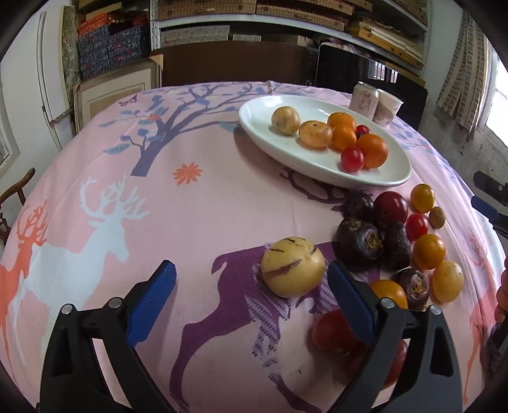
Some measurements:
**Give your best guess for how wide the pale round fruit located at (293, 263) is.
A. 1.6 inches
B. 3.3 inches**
A

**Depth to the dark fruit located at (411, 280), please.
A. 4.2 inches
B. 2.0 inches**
A

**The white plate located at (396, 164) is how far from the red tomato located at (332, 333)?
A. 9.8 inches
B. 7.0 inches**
A

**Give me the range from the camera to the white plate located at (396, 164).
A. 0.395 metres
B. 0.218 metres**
B

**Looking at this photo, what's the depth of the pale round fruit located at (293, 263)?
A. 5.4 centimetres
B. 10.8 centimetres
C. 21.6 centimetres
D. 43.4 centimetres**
B

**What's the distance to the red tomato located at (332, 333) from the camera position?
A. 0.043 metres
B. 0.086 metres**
B

